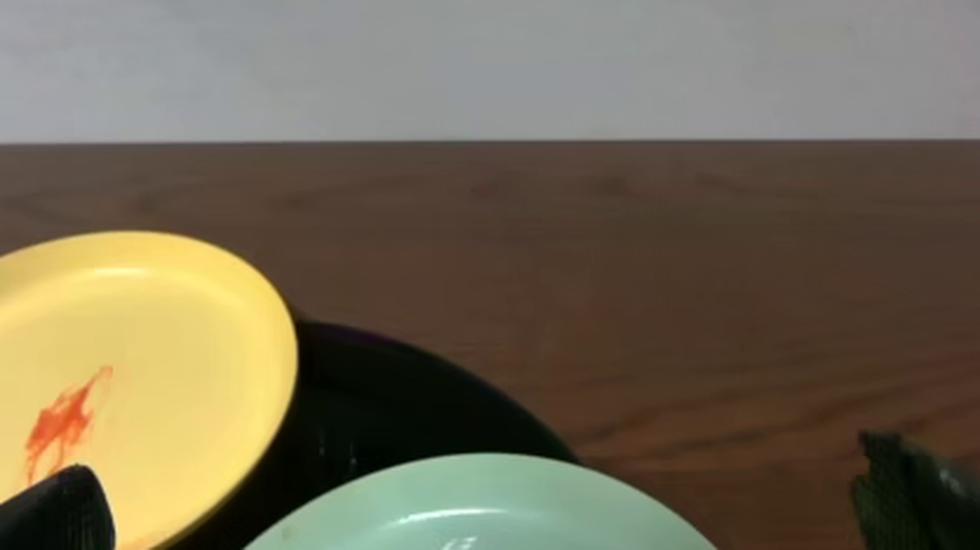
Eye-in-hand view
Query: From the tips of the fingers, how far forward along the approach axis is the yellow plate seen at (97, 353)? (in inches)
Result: 8.6
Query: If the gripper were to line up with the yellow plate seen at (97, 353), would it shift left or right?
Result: left
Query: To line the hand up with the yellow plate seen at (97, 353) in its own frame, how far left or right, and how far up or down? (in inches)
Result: left: 6.6, then down: 4.7
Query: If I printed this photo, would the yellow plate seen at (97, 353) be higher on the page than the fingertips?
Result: yes
